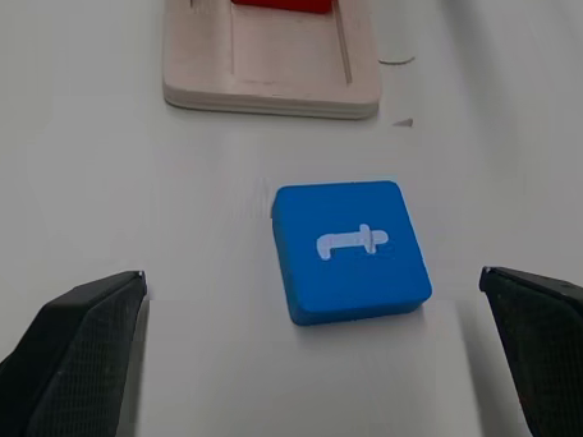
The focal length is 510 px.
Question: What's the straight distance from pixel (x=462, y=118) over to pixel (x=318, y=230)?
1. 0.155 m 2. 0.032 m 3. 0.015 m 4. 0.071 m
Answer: 4.

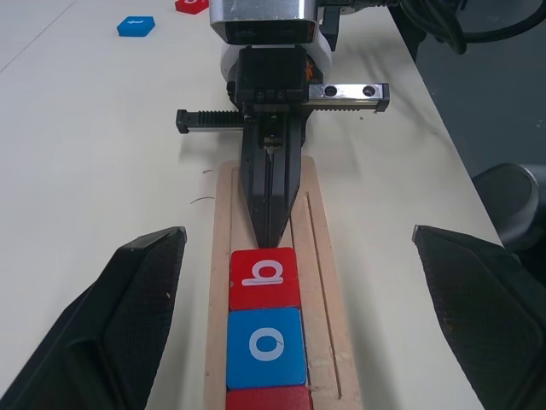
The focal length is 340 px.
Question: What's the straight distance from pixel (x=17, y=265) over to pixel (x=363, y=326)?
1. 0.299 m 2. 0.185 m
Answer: 2.

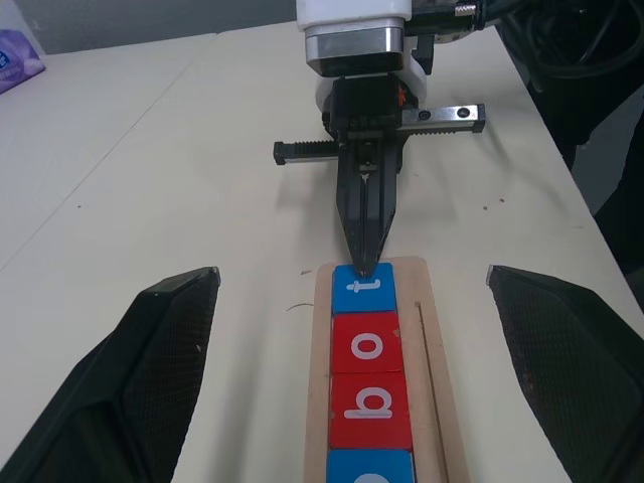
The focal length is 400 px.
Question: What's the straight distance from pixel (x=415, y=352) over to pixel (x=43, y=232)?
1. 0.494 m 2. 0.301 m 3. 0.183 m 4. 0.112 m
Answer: 2.

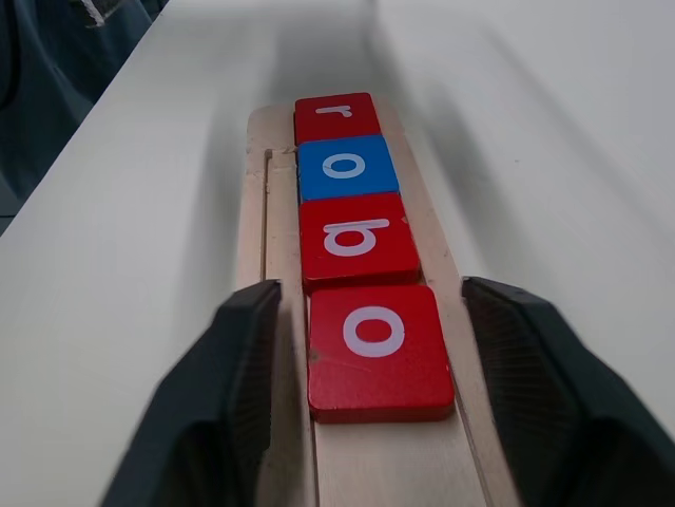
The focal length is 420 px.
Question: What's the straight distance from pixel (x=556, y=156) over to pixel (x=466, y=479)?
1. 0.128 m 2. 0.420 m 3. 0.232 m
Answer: 1.

